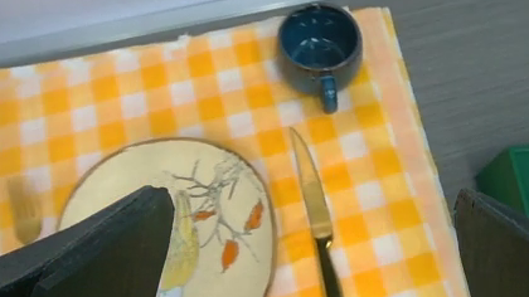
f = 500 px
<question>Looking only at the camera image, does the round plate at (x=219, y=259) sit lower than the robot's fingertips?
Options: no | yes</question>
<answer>yes</answer>
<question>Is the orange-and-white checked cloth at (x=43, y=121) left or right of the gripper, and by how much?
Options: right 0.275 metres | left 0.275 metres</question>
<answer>left 0.275 metres</answer>
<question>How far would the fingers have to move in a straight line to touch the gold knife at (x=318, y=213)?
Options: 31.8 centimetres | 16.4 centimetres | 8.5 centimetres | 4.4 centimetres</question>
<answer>31.8 centimetres</answer>
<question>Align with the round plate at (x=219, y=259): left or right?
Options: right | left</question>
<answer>left</answer>
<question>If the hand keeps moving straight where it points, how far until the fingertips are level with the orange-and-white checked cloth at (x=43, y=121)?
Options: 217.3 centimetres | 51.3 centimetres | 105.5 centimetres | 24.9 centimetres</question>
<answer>24.9 centimetres</answer>
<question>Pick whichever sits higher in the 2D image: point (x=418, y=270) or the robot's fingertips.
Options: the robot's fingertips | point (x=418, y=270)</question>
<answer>the robot's fingertips</answer>
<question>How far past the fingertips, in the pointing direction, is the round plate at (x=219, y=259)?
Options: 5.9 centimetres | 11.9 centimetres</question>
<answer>11.9 centimetres</answer>
